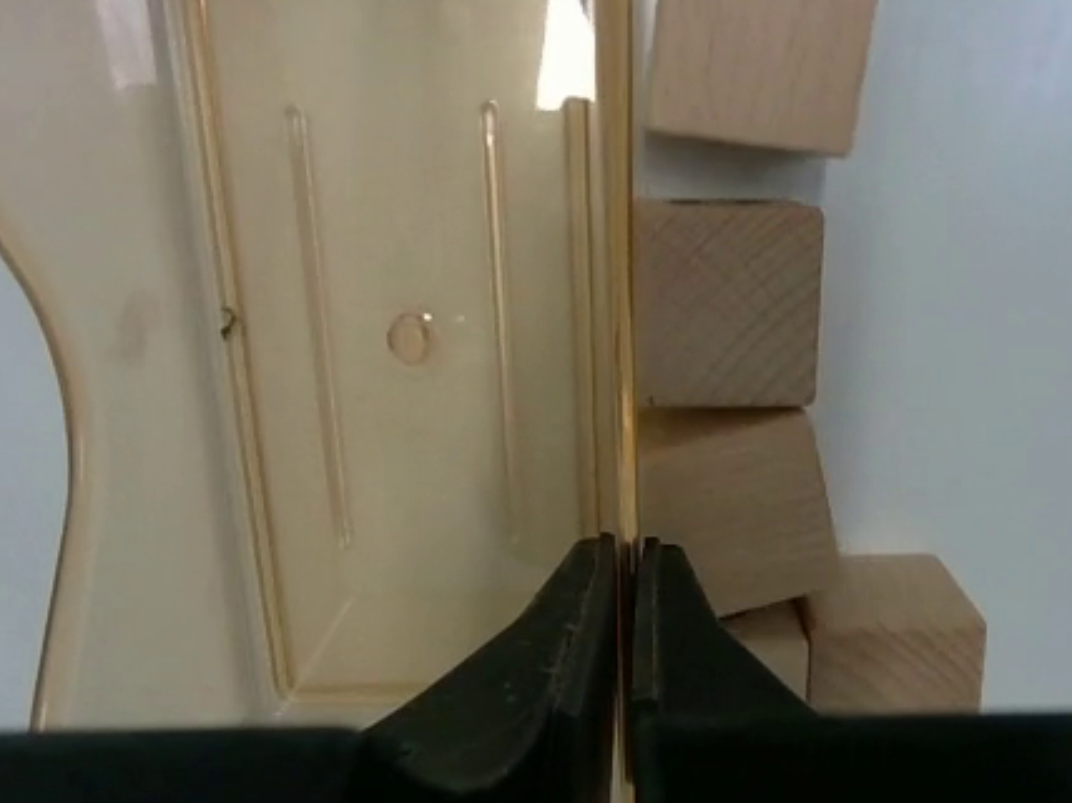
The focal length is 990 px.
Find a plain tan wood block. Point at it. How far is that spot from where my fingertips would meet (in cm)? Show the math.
Where the fingertips would meet: at (630, 570), depth ≈ 14.9 cm
Plain tan wood block: at (734, 490), depth ≈ 15.7 cm
Ahead = object depth - fingertip depth = 15.7 - 14.9 = 0.8 cm
Right of the fingertips ≈ 1.6 cm
Down from the fingertips ≈ -1.2 cm
Distance = sqrt(ahead^2 + right^2 + down^2) = sqrt(0.8^2 + 1.6^2 + (-1.2)^2) = 2.2 cm
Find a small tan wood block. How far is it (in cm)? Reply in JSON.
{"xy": [897, 633], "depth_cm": 16.5}
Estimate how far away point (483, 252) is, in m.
0.17
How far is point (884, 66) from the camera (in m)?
0.16
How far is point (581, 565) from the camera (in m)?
0.13
